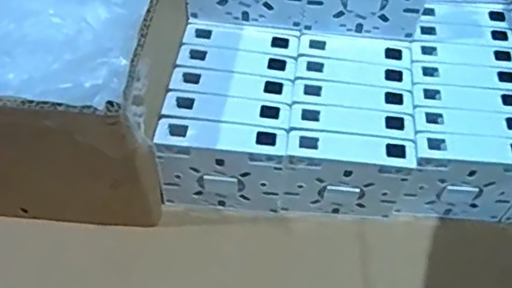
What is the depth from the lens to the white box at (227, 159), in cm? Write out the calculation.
Edge pixels: (157, 161), (285, 172)
Physical span across the view ≈ 9.1 cm
Apparent span = √((285 - 157)² + (172 - 161)²) = 128 px
Focal length ≈ 550 px
Distance from the camera = focal length · physical span / apparent span = 550 · 9.1 / 128 = 39.1 cm
